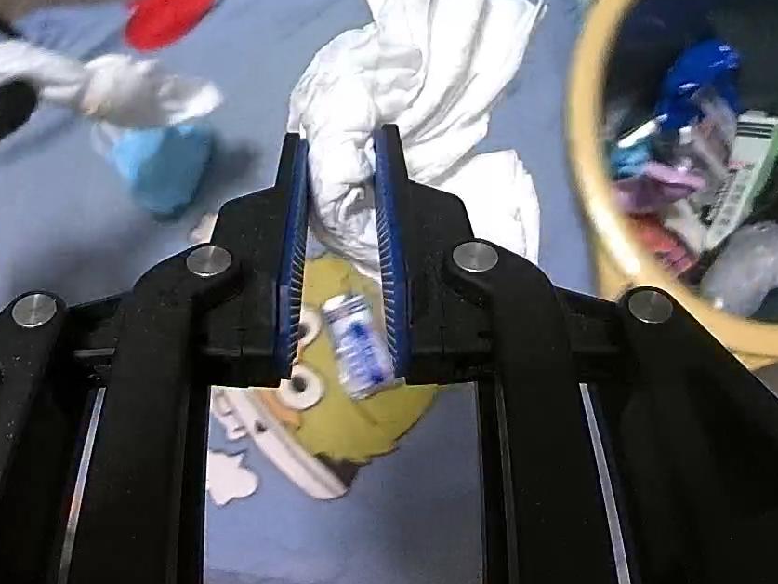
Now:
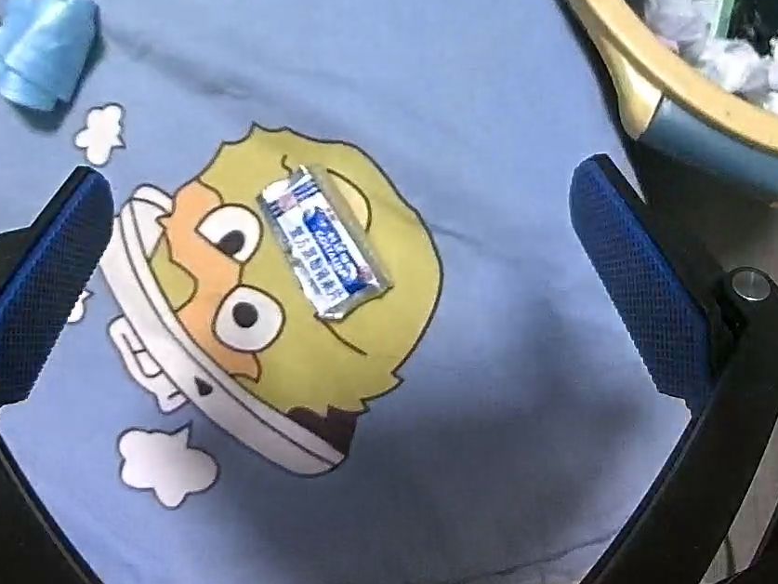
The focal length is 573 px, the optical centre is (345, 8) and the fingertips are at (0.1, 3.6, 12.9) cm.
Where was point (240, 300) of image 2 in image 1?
[296, 373]
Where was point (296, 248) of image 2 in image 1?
[341, 346]
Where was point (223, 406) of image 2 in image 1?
[271, 442]
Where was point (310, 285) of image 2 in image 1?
[347, 372]
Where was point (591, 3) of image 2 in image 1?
[590, 203]
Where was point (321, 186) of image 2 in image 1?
[367, 305]
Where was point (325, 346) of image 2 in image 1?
[350, 414]
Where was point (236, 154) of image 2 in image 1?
[311, 267]
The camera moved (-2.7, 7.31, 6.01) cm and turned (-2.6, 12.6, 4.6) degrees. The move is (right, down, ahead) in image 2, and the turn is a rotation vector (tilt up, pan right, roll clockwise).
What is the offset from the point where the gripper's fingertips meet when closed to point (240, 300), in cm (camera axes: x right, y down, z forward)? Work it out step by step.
Same point in image 1: (296, 373)
Lens distortion: too large to triangulate
Depth by eye ≈ 20.0 cm
Right of the camera ≈ -4.1 cm
Down from the camera ≈ 11.4 cm
From the fingertips = (right, down, depth) - fingertips = (-4.1, 11.4, 20.0) - (0.1, 3.6, 12.9) = (-4.2, 7.8, 7.1) cm
Between the fingers? no
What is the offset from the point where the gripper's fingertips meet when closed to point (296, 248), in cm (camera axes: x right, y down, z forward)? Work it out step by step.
Same point in image 1: (341, 346)
Lens distortion: too large to triangulate
Depth by eye ≈ 19.9 cm
Right of the camera ≈ -1.8 cm
Down from the camera ≈ 8.9 cm
From the fingertips = (right, down, depth) - fingertips = (-1.8, 8.9, 19.9) - (0.1, 3.6, 12.9) = (-1.9, 5.3, 7.0) cm
Between the fingers? no
